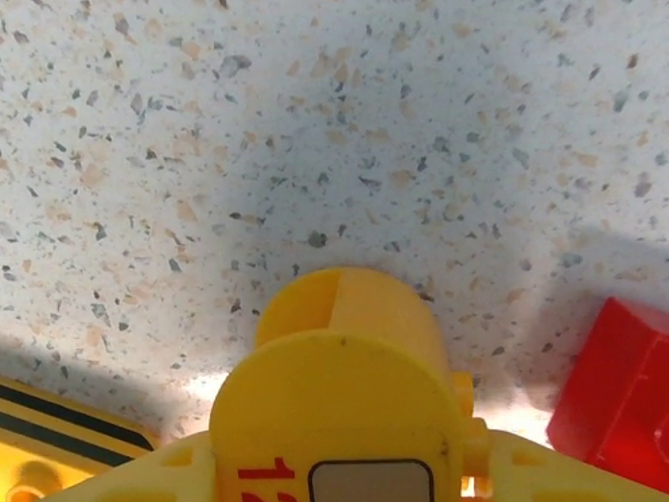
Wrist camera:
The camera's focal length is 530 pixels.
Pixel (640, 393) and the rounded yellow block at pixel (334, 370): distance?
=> About 5.2 centimeters.
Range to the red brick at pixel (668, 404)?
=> About 8.5 centimeters.
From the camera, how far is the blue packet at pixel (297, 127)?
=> No blue packet visible.
